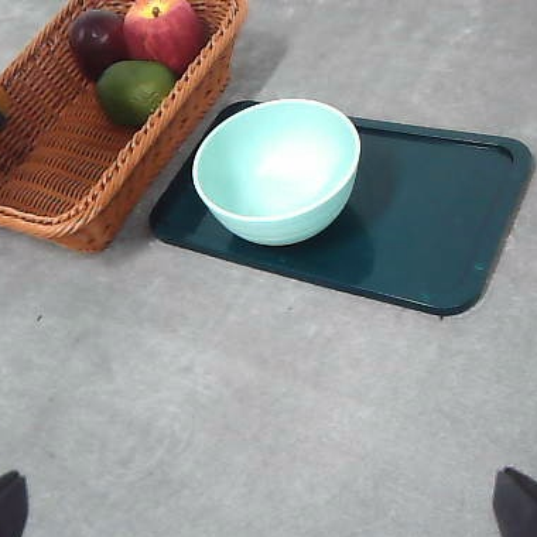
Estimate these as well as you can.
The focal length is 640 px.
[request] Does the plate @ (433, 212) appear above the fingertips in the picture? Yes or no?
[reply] Yes.
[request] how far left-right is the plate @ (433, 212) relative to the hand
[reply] Maybe 0.127 m right.
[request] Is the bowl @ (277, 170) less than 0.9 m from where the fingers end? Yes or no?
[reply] yes
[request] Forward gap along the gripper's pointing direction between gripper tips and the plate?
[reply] That'd be 0.365 m.
